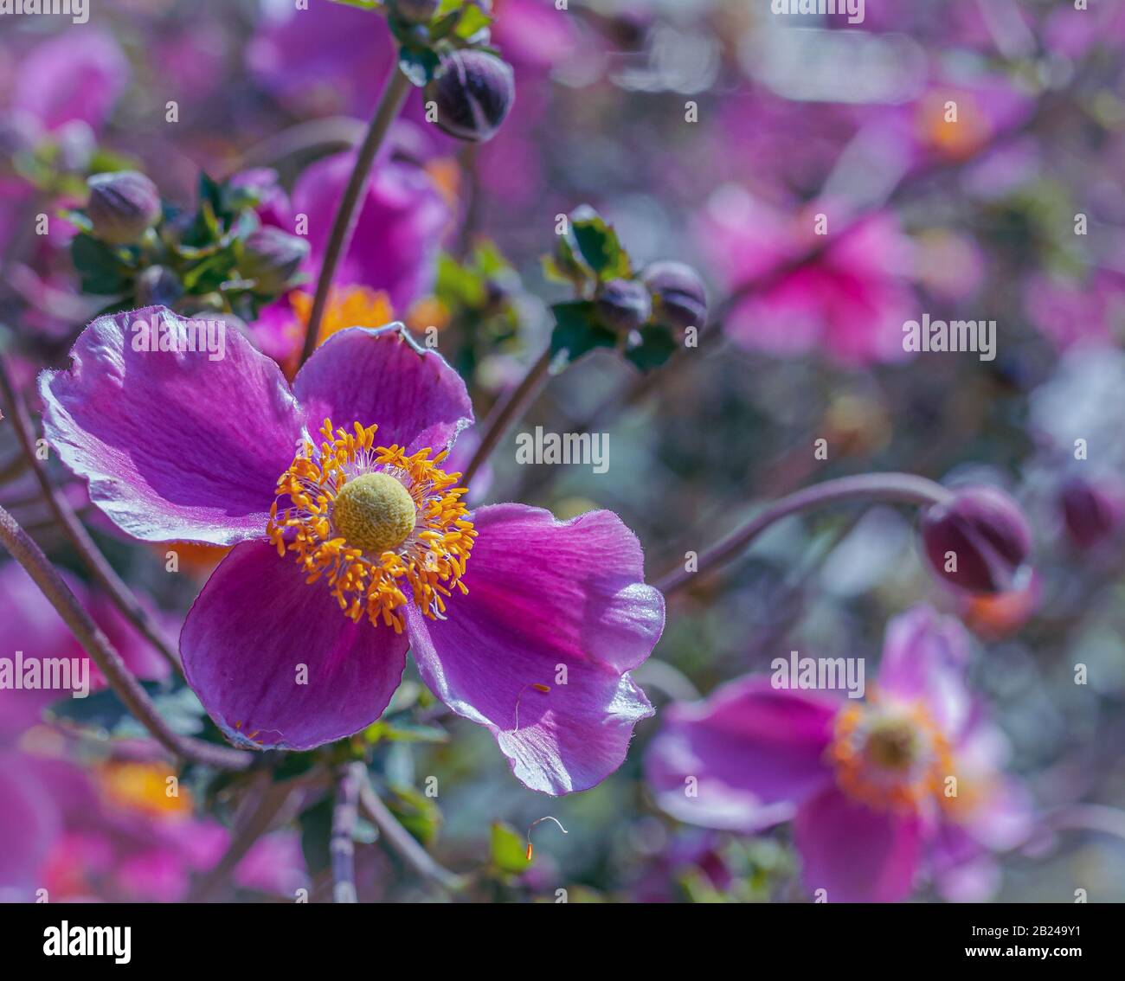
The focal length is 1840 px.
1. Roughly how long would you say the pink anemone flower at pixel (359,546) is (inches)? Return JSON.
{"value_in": 3}
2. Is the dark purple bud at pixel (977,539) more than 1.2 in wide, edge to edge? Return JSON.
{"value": false}
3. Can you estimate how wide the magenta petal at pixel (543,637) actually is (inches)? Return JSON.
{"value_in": 1}
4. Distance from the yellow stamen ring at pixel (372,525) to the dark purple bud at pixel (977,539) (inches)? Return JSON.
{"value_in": 3}
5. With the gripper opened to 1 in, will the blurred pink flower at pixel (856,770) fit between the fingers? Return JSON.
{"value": false}
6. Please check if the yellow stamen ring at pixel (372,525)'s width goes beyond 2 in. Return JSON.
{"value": false}
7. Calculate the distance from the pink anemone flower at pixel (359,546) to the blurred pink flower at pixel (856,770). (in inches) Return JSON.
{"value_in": 4}
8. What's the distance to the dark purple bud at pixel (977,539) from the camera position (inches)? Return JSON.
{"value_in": 8}
